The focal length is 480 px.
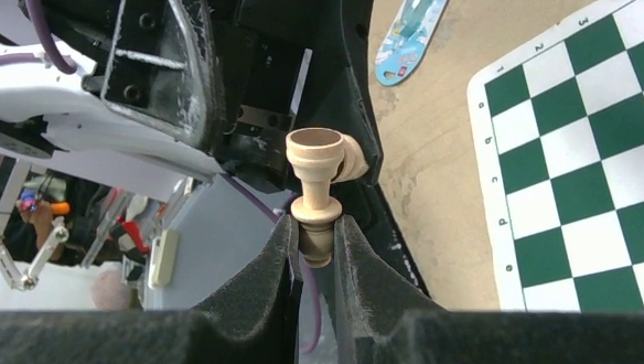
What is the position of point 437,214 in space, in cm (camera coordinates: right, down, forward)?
(10.3, 2.9, 42.8)

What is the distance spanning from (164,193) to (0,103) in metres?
0.670

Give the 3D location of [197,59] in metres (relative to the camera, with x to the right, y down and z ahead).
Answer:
(-0.040, -0.040, 0.156)

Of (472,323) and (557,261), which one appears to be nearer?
(472,323)

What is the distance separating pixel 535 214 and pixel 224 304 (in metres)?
0.322

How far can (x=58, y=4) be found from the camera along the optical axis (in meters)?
0.247

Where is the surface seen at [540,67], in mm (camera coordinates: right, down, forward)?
(178, -93, 385)

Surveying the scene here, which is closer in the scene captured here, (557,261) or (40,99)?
(557,261)

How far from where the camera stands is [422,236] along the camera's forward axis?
0.435 metres

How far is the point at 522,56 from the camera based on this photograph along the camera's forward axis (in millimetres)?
403

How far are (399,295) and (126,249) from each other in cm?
100.3

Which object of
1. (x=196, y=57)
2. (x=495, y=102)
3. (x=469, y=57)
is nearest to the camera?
(x=196, y=57)

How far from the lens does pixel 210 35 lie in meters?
0.163

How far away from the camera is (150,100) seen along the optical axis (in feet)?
0.636

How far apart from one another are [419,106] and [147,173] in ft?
2.392

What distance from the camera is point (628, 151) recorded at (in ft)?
1.022

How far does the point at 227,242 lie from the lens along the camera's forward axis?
732 mm

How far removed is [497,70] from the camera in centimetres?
42.1

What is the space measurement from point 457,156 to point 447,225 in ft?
0.210

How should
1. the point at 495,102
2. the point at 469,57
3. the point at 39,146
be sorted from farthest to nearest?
the point at 39,146 → the point at 469,57 → the point at 495,102

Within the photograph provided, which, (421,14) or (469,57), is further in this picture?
(421,14)

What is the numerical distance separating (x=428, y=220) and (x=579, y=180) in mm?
136

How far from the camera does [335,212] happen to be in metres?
0.139
